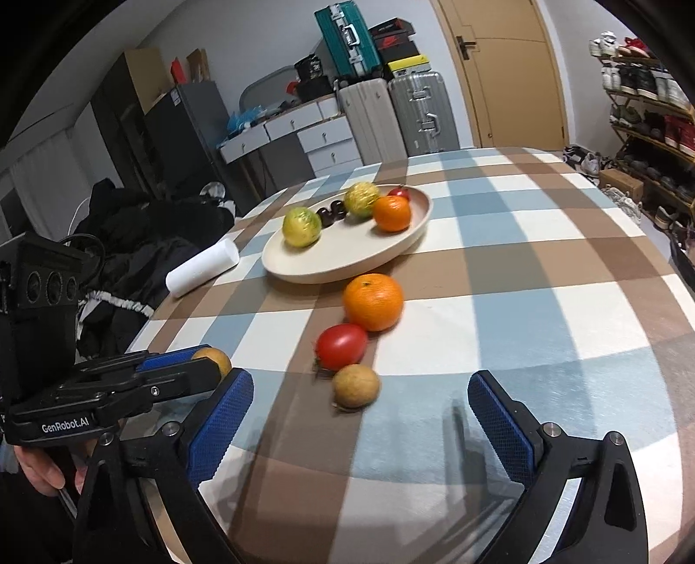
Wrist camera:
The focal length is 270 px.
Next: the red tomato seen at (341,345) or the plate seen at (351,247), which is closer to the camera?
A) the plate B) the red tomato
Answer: B)
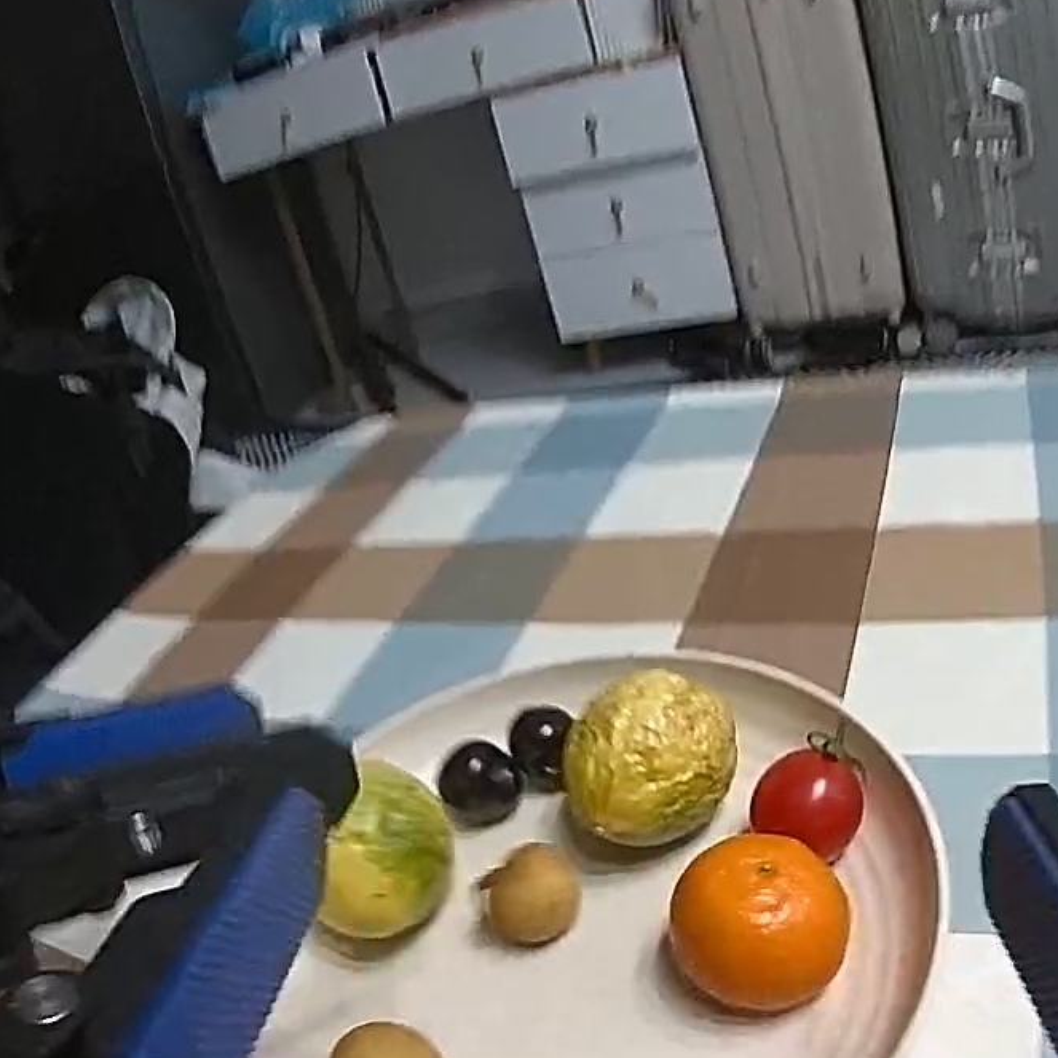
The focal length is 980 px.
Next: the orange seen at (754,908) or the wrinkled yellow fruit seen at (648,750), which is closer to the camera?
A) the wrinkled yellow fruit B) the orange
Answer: B)
